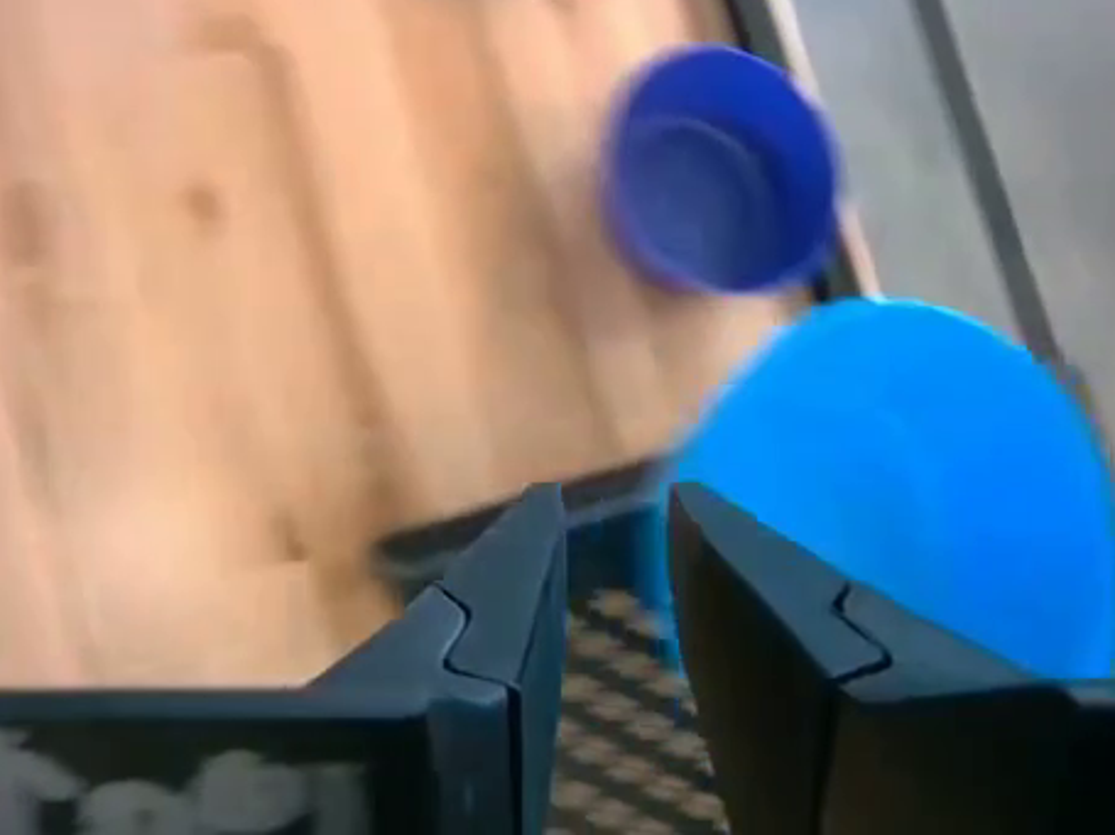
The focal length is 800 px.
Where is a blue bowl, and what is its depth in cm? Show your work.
Pixel: (721, 177)
Endpoints: (720, 47), (720, 290)
Apparent size = 290 - 47 = 243 px
Real size ≈ 11.3 cm
Distance from the camera = focal length × real size / apparent size = 800 × 11.3 / 243 = 37.2 cm
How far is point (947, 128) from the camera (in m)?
1.601
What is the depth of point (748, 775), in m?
0.078
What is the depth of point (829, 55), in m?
1.544
